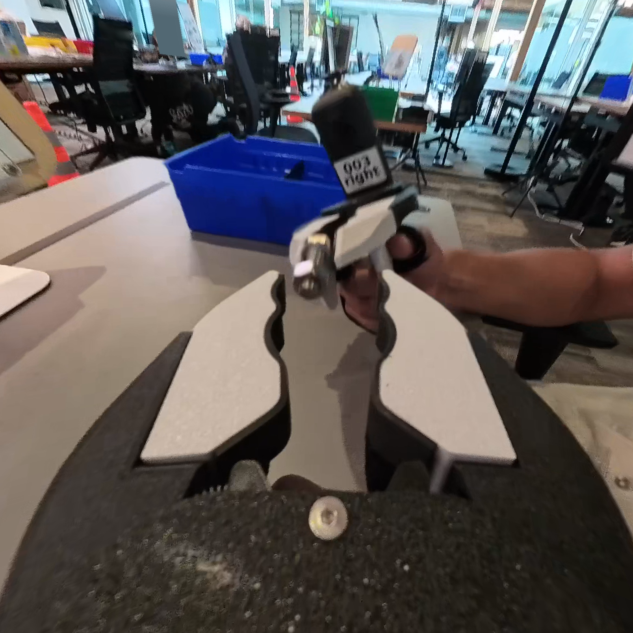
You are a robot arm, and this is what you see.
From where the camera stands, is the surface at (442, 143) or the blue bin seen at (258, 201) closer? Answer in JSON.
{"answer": "blue bin seen at (258, 201)"}
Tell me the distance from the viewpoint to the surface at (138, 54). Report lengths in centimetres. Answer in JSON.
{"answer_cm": 297.4}
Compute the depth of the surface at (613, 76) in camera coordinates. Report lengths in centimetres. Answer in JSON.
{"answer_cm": 205.4}
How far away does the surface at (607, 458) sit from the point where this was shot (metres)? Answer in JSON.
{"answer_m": 0.306}
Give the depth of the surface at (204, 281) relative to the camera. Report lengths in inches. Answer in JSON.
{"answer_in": 16.0}
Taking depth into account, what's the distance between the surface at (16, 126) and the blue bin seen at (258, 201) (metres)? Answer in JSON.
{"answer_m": 0.249}
